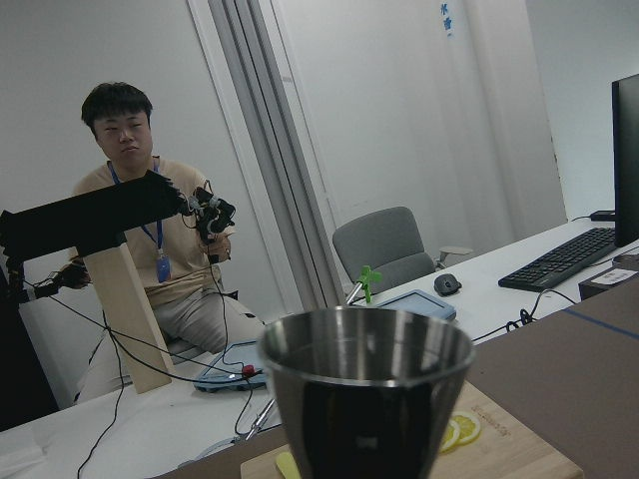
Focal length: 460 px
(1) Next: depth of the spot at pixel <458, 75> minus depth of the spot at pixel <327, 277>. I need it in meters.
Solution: 1.79 meters
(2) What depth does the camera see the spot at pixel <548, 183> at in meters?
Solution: 2.31 meters
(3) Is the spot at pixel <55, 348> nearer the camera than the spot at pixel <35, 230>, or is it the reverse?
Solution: the spot at pixel <35, 230>
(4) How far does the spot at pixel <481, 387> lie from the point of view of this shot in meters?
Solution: 0.65 meters
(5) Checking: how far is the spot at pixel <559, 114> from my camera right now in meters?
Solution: 2.20 meters
